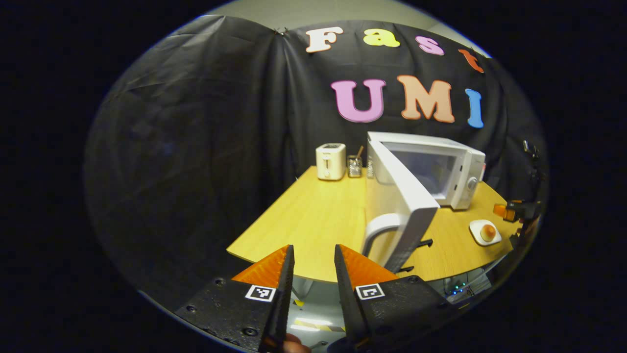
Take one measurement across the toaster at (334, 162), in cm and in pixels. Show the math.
True span ~ 13.8 cm
Endpoints: (316, 162), (345, 162)
Span in the image = 345 - 316 = 29 px
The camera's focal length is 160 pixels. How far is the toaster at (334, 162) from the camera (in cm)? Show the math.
Distance from the camera = focal length * true span / span in the image = 160 * 13.8 / 29 = 76.1 cm
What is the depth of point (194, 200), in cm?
46.3
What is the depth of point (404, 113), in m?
0.719
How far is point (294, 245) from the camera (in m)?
0.351
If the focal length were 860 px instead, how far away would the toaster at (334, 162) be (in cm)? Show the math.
Distance from the camera = focal length * true span / span in the image = 860 * 13.8 / 29 = 409.2 cm
